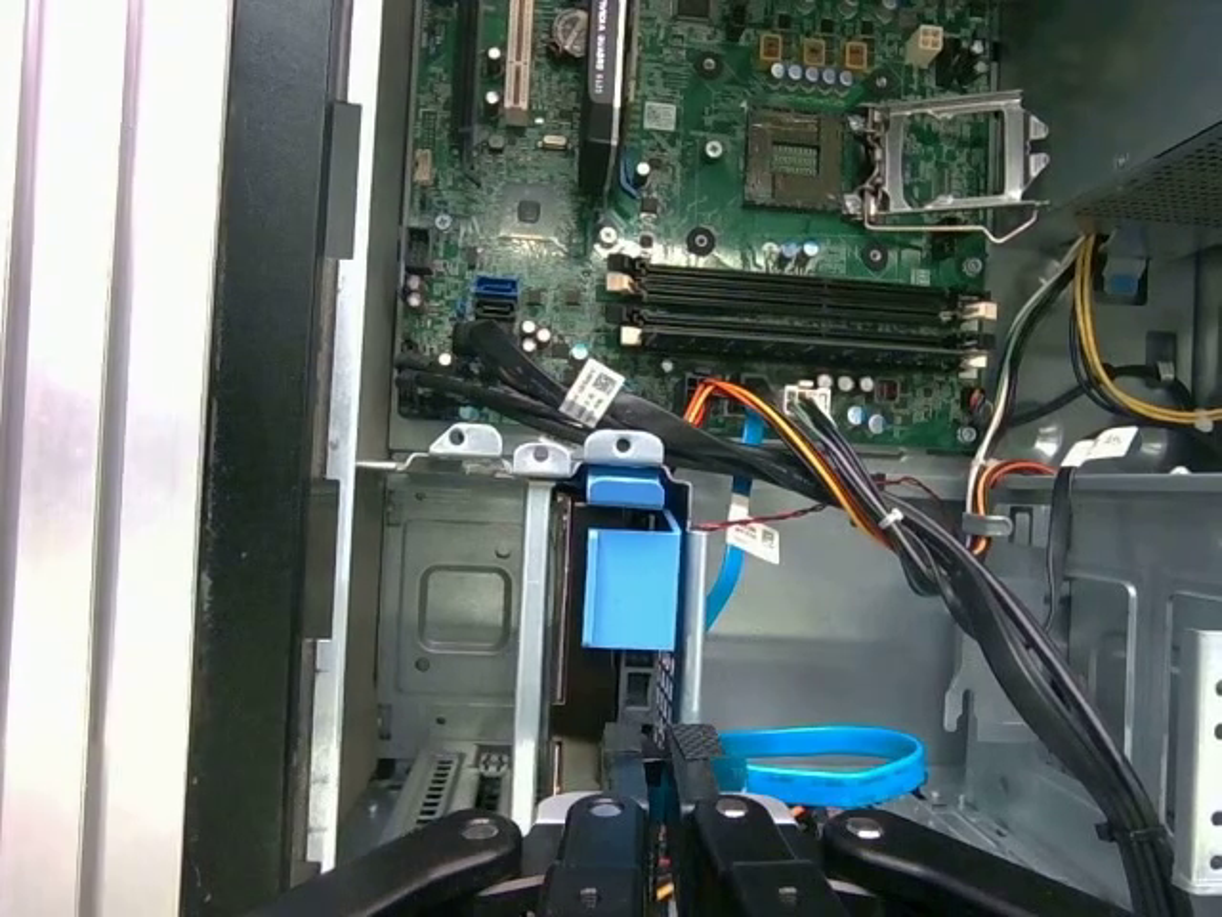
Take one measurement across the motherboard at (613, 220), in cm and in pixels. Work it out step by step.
True span ≈ 22.7 cm
Edge pixels: (406, 218), (960, 225)
Apparent span = √((960 - 406)² + (225 - 218)²) = 554 px
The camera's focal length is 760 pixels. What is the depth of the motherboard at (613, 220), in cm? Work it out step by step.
Distance = focal length × true span / apparent span = 760 × 22.7 / 554 = 31.1 cm
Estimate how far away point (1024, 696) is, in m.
0.215
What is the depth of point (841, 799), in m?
0.161
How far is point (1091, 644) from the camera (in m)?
0.260
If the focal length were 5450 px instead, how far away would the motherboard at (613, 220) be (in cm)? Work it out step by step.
Distance = focal length × true span / apparent span = 5450 × 22.7 / 554 = 223.3 cm
